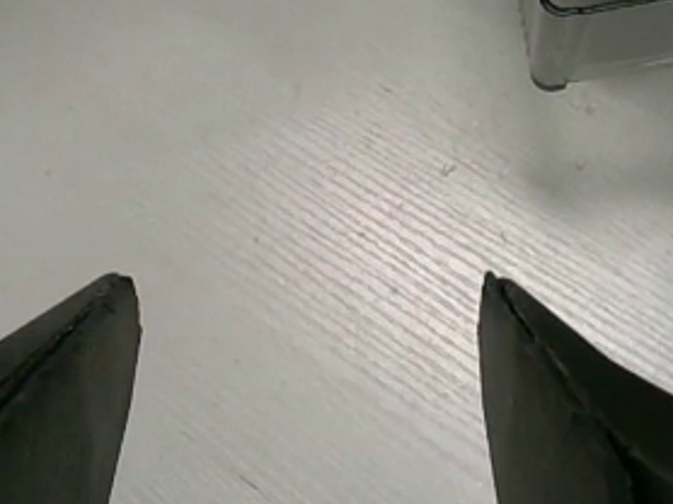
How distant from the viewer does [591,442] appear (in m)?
0.087

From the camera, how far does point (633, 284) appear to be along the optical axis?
0.327 meters

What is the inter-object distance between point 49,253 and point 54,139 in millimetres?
46

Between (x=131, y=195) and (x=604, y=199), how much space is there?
0.174m

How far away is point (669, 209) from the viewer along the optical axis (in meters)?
0.333

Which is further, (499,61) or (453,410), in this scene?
(499,61)

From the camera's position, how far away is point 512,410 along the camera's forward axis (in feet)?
0.417

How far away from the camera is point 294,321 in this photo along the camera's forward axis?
33.9cm

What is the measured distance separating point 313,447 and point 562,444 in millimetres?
235

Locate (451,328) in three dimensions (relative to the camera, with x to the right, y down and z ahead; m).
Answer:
(0.040, 0.026, 0.331)

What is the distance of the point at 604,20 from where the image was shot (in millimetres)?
246

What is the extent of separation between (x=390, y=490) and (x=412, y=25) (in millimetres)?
173

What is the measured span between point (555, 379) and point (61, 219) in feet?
0.948

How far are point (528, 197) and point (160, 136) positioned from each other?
0.463 feet

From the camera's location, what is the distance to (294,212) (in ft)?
1.148

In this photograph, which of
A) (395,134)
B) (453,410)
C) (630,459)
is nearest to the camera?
(630,459)

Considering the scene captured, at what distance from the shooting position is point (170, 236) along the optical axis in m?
0.353

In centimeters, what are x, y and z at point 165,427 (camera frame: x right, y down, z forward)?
(-5.9, 6.0, 33.4)

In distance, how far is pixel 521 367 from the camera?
119 mm

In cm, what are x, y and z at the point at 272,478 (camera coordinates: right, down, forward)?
(-2.1, 7.6, 32.4)

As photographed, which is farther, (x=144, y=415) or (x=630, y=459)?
(x=144, y=415)

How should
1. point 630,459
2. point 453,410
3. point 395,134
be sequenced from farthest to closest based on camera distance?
point 395,134 > point 453,410 > point 630,459

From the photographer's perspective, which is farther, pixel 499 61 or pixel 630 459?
pixel 499 61
